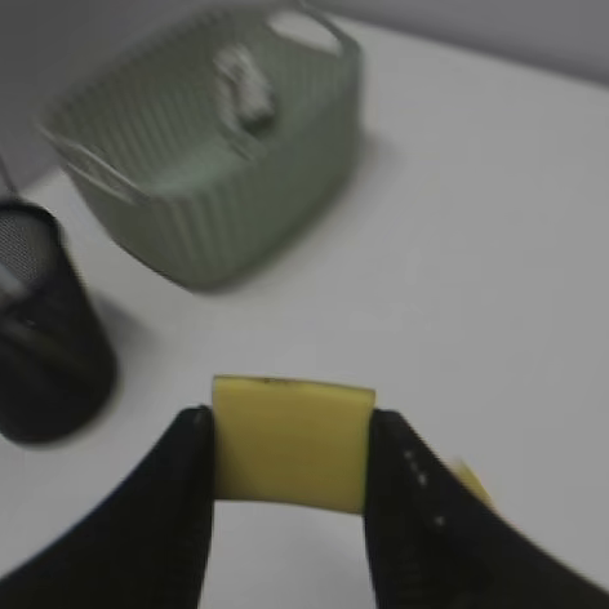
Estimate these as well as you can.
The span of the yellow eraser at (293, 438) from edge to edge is 2.6 centimetres.
